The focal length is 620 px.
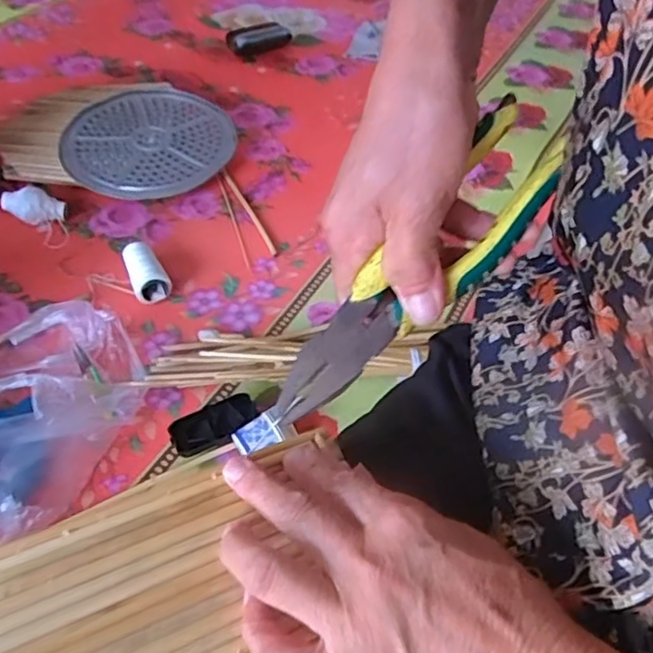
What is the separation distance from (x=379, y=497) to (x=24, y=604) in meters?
0.16

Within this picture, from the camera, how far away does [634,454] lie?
256mm

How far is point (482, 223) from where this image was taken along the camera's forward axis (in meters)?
0.32

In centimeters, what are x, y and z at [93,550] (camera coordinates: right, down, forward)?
(-10.8, 10.3, 28.5)

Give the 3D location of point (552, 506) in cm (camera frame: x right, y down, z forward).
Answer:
(10.6, 8.4, 28.9)

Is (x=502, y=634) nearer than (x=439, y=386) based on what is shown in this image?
Yes

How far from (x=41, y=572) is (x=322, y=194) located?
0.92 meters

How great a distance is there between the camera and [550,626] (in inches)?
9.13

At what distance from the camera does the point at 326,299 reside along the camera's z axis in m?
0.92

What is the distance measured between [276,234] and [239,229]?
6.7 cm

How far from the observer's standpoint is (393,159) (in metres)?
0.27

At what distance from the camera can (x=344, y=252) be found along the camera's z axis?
0.29m

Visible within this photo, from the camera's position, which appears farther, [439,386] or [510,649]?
[439,386]

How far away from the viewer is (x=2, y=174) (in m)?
1.11

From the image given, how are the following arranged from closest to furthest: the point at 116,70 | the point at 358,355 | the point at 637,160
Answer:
the point at 637,160 → the point at 358,355 → the point at 116,70

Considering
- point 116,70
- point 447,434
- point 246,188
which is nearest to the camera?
point 447,434

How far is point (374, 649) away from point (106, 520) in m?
0.14

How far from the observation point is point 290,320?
89.8 centimetres

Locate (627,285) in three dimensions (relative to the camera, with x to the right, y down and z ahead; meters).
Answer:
(0.114, -0.016, 0.233)

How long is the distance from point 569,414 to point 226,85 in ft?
4.29

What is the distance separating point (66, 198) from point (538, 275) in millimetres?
929

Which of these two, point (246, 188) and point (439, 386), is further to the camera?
point (246, 188)

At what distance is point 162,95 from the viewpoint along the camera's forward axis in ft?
4.13
